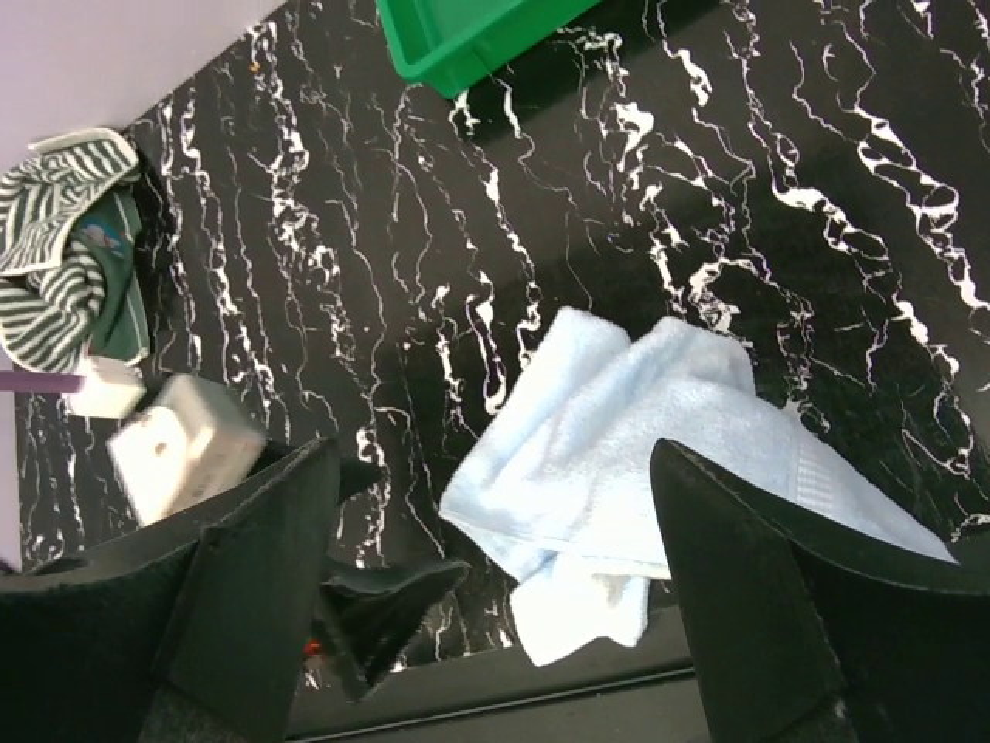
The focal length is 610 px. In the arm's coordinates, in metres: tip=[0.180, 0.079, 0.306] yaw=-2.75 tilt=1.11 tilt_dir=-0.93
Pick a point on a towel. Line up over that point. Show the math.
Towel: pixel (551, 494)
Where the gripper would land: (695, 477)
Offset right in the picture: about -0.081 m
Offset up in the picture: about -0.011 m
Picture right, in the arm's axes = (cos(yaw), sin(yaw)) = (cos(-2.75), sin(-2.75)) = (-0.924, -0.382)
Picture up, in the arm's axes = (-sin(yaw), cos(yaw)) = (0.382, -0.924)
Move = offset right * picture right + offset up * picture up = -0.081 * (-0.924, -0.382) + (-0.011) * (0.382, -0.924) = (0.071, 0.041) m
Target = tip + move = (0.180, 0.079) + (0.071, 0.041) = (0.251, 0.120) m
Length of the move = sqrt(0.071^2 + 0.041^2) = 0.082 m
Lined up before the move (within 0.02 m)? 0.082 >= 0.02, so no
